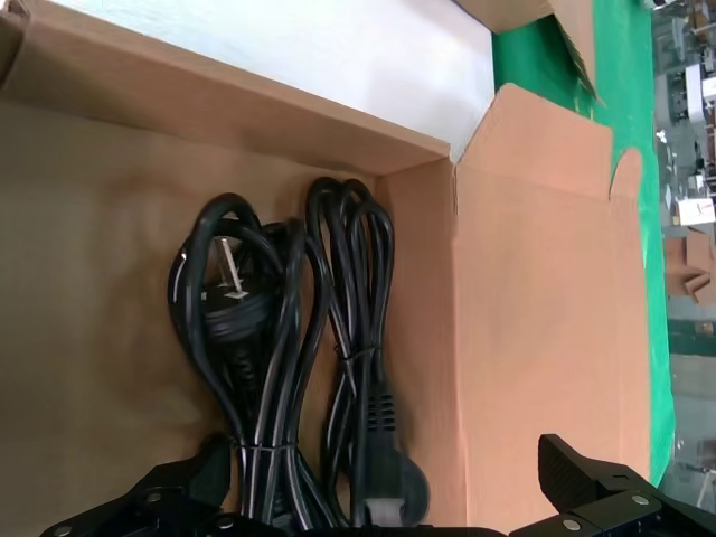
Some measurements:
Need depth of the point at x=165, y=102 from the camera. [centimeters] 14.1 centimeters.
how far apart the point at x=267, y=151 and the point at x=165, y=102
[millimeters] 57 millimeters.
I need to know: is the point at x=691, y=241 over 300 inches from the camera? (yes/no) No.
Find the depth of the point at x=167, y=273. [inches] 6.6 inches.
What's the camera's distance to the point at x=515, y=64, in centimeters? 37.7 centimeters.
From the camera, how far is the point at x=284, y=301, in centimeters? 16.5 centimeters.
